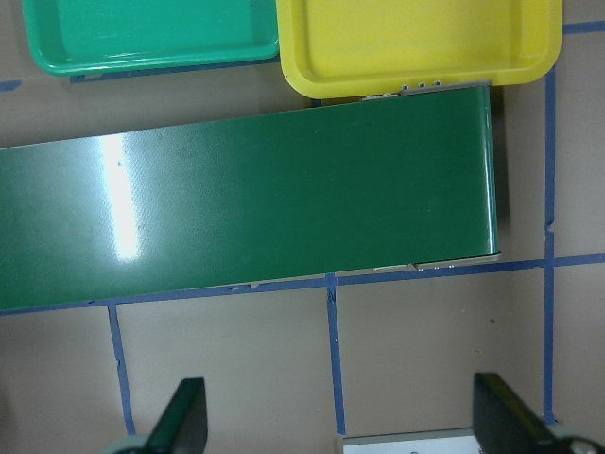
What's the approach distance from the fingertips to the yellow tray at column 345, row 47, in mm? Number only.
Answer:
307
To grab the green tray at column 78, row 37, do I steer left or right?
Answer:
left
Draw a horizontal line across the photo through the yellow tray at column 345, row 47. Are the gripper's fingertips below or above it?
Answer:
Below
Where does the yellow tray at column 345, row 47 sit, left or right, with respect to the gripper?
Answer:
right
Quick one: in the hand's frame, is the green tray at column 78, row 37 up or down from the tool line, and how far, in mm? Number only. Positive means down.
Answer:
-216
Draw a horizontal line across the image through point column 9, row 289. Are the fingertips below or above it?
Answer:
Below
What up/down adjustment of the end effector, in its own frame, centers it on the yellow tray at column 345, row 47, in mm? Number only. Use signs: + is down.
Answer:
-205
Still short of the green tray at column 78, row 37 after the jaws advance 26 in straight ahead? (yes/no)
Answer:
No
